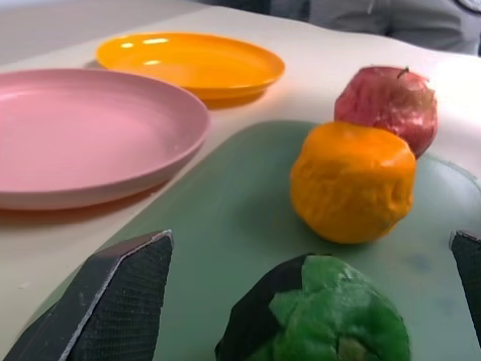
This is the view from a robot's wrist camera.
How wide must the gripper open to fit around the yellow-orange toy fruit? Roughly is fine.
=> 6 cm
